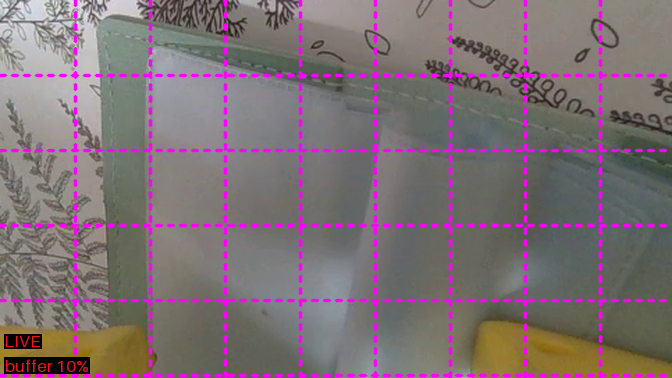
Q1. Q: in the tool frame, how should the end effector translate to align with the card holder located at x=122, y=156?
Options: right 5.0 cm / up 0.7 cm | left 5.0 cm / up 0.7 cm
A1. left 5.0 cm / up 0.7 cm

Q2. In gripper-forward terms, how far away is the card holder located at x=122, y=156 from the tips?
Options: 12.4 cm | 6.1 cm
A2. 6.1 cm

